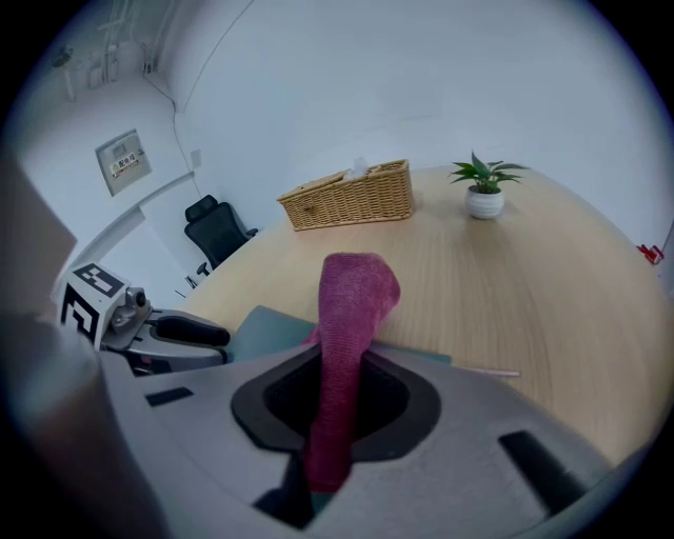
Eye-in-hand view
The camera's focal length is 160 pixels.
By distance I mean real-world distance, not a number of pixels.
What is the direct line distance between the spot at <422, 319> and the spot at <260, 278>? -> 27.8 cm or so.
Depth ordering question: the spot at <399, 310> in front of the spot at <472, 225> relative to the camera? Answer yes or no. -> yes
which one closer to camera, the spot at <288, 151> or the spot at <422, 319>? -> The spot at <422, 319>, by the look of it.
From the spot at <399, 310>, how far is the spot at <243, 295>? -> It's about 26.1 cm.
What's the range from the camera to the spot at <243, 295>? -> It's about 26.4 cm away.
